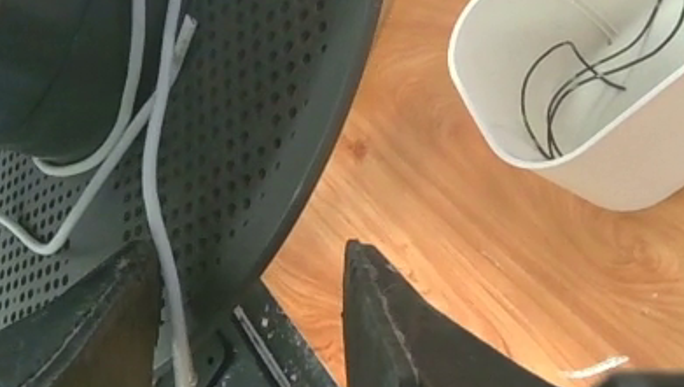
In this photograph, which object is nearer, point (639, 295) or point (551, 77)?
point (639, 295)

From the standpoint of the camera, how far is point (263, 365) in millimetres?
502

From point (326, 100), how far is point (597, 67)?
292 mm

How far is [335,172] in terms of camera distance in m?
0.508

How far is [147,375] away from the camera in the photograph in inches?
5.05

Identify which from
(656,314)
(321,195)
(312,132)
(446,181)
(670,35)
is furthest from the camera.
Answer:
(321,195)

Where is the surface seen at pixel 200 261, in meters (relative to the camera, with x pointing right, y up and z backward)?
(-0.028, -0.013, -0.143)

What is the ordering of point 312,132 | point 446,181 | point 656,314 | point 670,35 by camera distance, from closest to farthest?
point 312,132, point 656,314, point 670,35, point 446,181

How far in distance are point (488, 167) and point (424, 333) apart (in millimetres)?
336

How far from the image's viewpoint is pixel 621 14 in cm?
38.2

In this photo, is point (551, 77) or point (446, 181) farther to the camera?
point (446, 181)

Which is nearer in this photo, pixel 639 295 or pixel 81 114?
pixel 81 114

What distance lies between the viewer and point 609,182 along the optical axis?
0.322 m

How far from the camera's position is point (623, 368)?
0.344m

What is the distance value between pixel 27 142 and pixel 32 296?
3.7 cm

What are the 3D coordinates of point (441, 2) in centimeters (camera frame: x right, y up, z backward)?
(6.3, 12.3, -48.6)

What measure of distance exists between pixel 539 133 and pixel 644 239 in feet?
0.220

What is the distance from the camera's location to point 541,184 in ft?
1.307

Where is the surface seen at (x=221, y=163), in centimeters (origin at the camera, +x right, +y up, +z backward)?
(-2.4, 0.6, -14.6)

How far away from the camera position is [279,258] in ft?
1.709

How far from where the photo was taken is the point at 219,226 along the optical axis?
143mm

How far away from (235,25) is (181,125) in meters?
0.024

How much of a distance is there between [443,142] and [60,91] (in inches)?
12.51
